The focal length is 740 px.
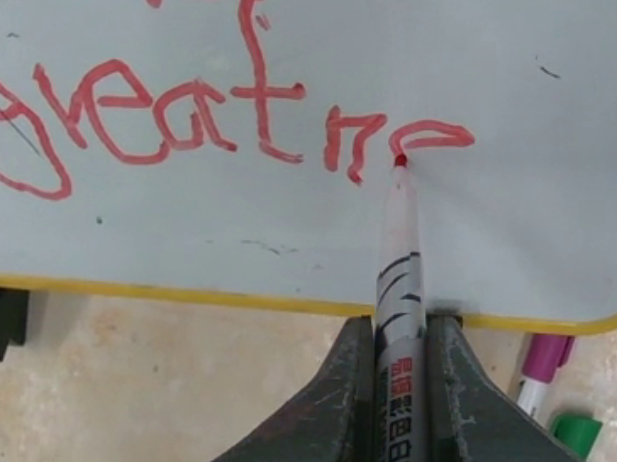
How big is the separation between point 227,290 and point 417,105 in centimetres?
9.1

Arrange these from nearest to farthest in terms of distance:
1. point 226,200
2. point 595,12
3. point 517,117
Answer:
point 595,12
point 517,117
point 226,200

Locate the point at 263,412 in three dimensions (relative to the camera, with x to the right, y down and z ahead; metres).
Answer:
(-0.015, 0.063, 0.262)

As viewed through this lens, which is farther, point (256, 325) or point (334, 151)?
point (256, 325)

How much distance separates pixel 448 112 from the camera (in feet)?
0.573

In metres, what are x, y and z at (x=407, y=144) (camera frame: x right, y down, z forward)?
(0.025, -0.022, 0.183)

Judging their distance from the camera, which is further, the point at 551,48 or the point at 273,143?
the point at 273,143

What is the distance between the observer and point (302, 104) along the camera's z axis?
7.13 inches

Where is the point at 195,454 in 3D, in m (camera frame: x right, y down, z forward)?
(-0.038, 0.078, 0.265)

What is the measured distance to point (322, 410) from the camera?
0.309 feet

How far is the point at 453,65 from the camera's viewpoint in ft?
0.544

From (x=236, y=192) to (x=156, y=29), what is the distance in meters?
0.049

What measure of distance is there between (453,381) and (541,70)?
89 mm

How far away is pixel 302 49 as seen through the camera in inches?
6.72

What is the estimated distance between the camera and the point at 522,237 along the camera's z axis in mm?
198

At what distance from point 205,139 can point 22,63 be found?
45mm

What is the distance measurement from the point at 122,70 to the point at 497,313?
125 mm

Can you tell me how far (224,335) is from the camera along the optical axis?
0.266 m

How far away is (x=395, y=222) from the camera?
16.9 cm

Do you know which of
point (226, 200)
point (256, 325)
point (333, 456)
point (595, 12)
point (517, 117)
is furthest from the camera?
point (256, 325)

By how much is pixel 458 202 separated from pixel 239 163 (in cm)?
5.8

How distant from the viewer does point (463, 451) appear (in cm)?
7.9

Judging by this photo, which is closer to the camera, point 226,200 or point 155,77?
point 155,77
